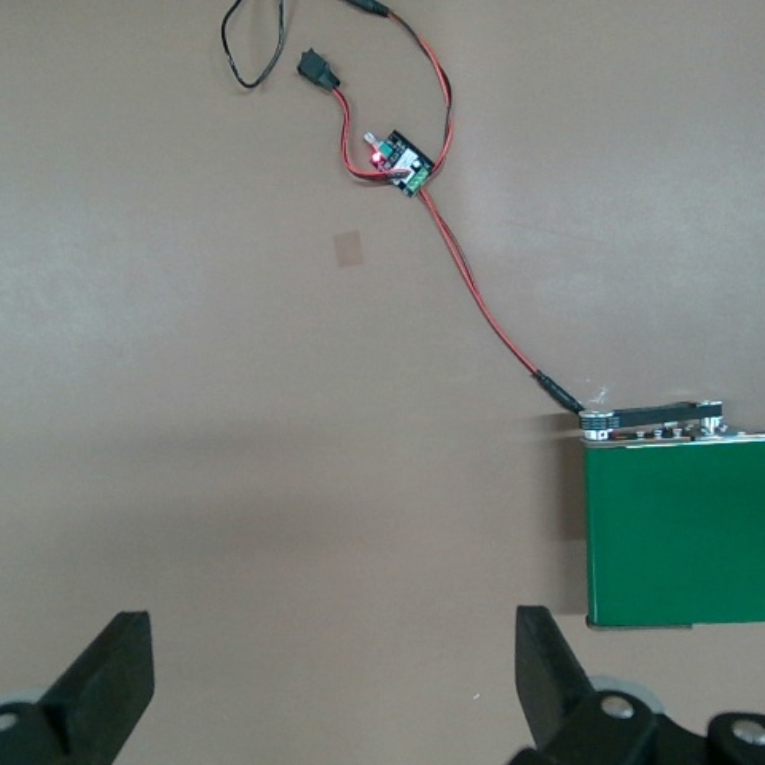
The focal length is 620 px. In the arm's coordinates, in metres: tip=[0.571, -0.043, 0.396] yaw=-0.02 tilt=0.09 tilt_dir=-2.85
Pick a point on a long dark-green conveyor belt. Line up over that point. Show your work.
Long dark-green conveyor belt: pixel (738, 528)
Spot straight below the gripper: (402, 406)
Offset right in the image ≈ 0.268 m
Offset up in the image ≈ -0.091 m
Image right, in the arm's axes = (cos(yaw), sin(yaw)) = (cos(-0.02), sin(-0.02)) = (1.000, -0.020)
Image up, in the arm's axes = (-sin(yaw), cos(yaw)) = (0.020, 1.000)
Move = offset right × image right + offset up × image up = 0.268 × (1.000, -0.020) + (-0.091) × (0.020, 1.000) = (0.266, -0.096) m
Goal = tip + move = (0.571, -0.043) + (0.266, -0.096) = (0.837, -0.139) m
Distance to move = √(0.266² + (-0.096)²) = 0.283 m
Lined up before moving (within 0.02 m)? 0.283 ≥ 0.02, so no
